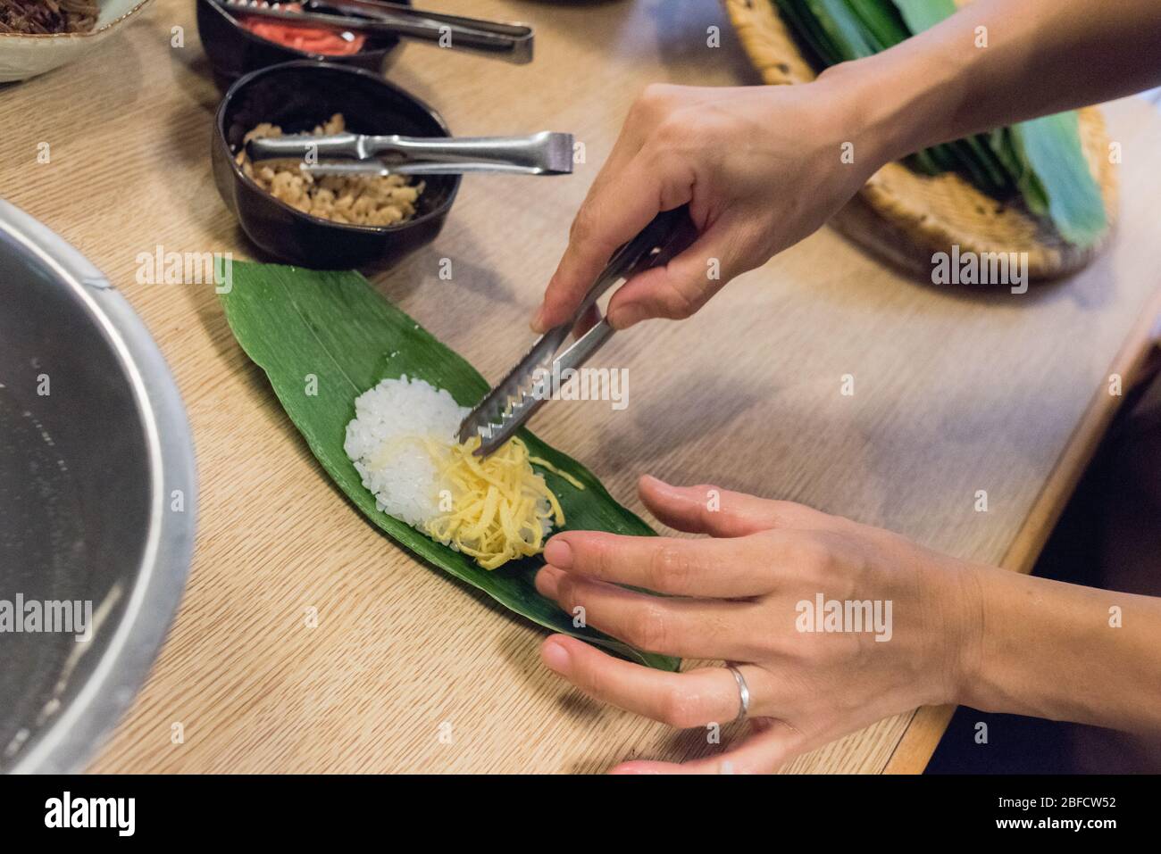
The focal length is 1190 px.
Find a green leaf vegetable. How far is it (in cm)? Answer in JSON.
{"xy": [380, 352], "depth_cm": 49.3}
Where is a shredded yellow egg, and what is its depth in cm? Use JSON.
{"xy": [494, 502], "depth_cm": 44.7}
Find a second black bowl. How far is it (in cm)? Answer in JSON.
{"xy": [302, 114], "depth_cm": 52.7}
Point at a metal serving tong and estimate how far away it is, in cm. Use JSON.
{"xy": [421, 154], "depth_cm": 50.6}
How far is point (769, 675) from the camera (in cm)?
41.9
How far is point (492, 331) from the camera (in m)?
0.537
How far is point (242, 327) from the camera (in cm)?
46.5
